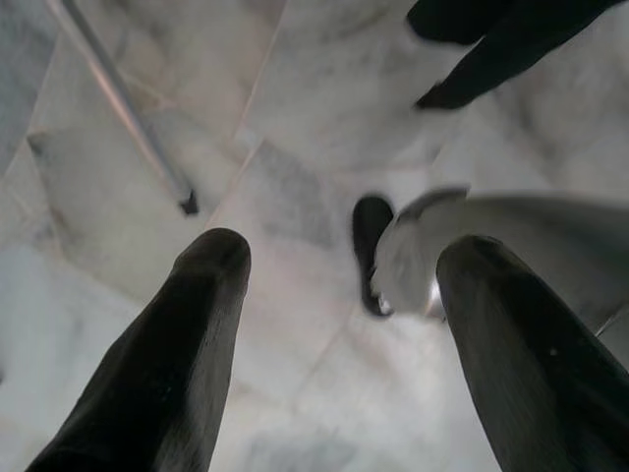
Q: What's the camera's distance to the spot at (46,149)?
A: about 60.6 centimeters
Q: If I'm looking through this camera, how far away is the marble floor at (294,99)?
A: about 60.2 centimeters
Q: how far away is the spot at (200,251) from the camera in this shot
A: about 8.8 centimeters
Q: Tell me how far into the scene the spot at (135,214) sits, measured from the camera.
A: about 61.1 centimeters
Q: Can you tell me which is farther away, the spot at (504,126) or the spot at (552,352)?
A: the spot at (504,126)
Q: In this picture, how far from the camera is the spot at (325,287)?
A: about 61.7 centimeters
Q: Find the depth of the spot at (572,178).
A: about 61.4 centimeters
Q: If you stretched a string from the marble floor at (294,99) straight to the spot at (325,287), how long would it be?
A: about 29.2 centimeters
